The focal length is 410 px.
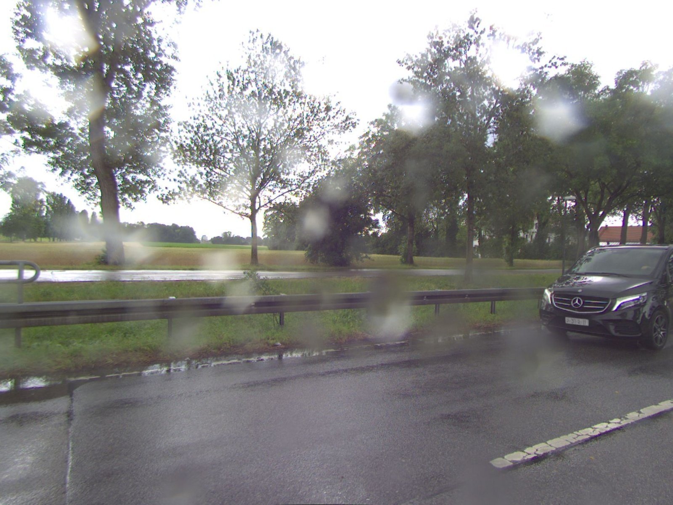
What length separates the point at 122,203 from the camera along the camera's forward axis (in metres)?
23.1

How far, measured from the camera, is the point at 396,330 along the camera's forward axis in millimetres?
8090

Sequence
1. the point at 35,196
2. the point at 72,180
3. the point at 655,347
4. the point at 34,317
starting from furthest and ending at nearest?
1. the point at 72,180
2. the point at 35,196
3. the point at 655,347
4. the point at 34,317

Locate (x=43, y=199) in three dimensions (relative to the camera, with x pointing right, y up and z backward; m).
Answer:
(-14.15, 2.47, -19.65)

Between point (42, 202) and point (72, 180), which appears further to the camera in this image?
point (72, 180)

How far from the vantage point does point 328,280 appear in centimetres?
1720

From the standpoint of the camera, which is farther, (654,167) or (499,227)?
(499,227)

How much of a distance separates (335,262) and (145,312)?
24669 millimetres

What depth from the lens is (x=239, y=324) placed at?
816 centimetres

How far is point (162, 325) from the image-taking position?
25.4 feet

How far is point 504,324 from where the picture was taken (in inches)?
373

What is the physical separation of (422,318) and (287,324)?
3135 millimetres

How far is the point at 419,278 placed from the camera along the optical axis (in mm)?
20825

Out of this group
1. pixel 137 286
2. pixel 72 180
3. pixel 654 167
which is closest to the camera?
pixel 137 286

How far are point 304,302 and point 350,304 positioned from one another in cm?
102

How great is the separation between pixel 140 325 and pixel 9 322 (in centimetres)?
240

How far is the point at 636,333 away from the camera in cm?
780

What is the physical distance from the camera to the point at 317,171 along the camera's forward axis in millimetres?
28240

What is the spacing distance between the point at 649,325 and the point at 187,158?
21.8 metres

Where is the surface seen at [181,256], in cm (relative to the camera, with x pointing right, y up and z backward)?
(-998, -27, -2641)

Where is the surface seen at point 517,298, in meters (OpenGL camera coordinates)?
(5.79, -1.42, -13.39)

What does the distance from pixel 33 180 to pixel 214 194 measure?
28.8 feet

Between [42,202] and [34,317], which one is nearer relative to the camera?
[34,317]
